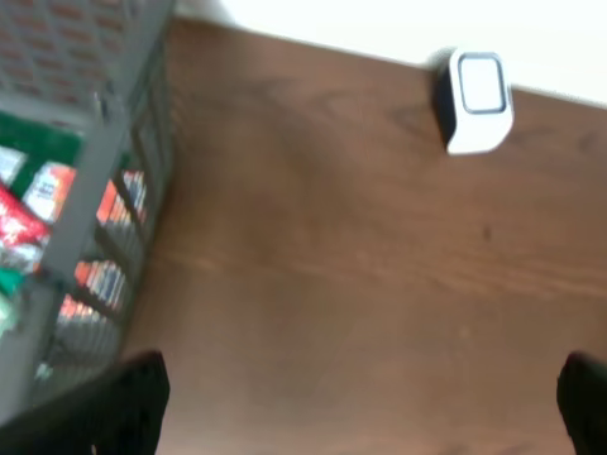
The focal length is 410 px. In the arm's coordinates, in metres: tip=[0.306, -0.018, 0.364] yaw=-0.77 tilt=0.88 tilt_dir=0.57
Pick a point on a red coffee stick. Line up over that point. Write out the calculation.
Red coffee stick: pixel (12, 221)
Where the gripper would land: (261, 389)
Offset right in the image ≈ -0.243 m
Offset up in the image ≈ 0.140 m
Image right, in the arm's axes = (cos(yaw), sin(yaw)) = (cos(-0.77), sin(-0.77)) = (0.718, -0.696)
Image up, in the arm's axes = (-sin(yaw), cos(yaw)) = (0.696, 0.718)
Move = offset right × image right + offset up × image up = -0.243 × (0.718, -0.696) + 0.140 × (0.696, 0.718) = (-0.077, 0.270) m
Target = tip + move = (0.306, -0.018) + (-0.077, 0.270) = (0.229, 0.252) m
Length of the move = √((-0.077)² + 0.270²) = 0.281 m
Lined up before the move (within 0.02 m)? 0.281 ≥ 0.02, so no
